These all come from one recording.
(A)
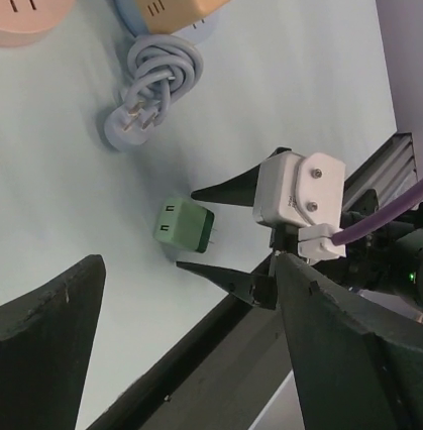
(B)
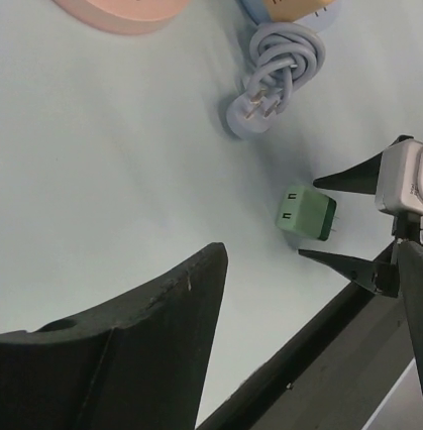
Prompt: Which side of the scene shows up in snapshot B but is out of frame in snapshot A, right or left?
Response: Left

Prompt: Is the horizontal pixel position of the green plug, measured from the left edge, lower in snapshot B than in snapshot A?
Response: No

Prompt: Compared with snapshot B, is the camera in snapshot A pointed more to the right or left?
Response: Right

